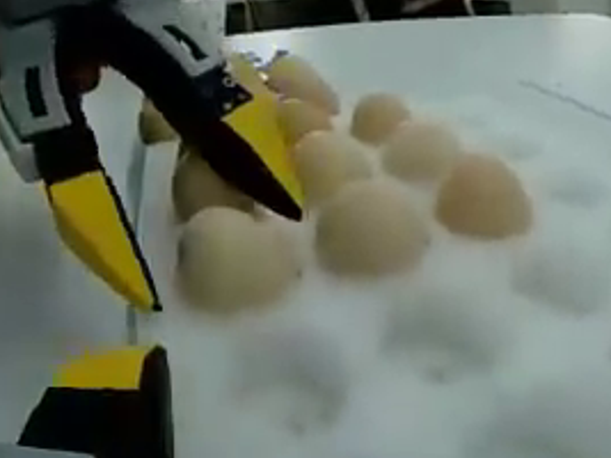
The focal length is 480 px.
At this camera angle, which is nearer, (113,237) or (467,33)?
(113,237)

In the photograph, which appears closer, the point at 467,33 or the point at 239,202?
the point at 239,202

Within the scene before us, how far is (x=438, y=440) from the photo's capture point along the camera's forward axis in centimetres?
11.2

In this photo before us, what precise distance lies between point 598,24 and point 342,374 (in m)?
1.049

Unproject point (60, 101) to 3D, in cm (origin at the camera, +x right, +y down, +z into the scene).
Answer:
(-9.6, -4.2, 16.3)

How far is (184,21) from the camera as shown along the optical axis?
20.3 cm

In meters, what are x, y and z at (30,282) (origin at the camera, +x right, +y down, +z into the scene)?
(-0.144, 0.034, 0.222)

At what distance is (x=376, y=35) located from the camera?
73.8cm

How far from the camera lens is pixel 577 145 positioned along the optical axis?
0.317 m

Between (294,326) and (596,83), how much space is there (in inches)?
19.23

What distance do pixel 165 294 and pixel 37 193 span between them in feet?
0.663

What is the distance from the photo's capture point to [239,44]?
715mm

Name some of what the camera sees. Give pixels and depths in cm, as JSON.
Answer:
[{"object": "white moulded egg tray", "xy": [602, 319], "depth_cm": 13.5}]

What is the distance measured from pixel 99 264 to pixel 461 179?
0.144 metres

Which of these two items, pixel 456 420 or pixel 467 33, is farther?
pixel 467 33

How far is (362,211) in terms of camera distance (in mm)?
178

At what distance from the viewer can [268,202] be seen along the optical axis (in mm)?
185

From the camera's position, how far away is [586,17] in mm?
908
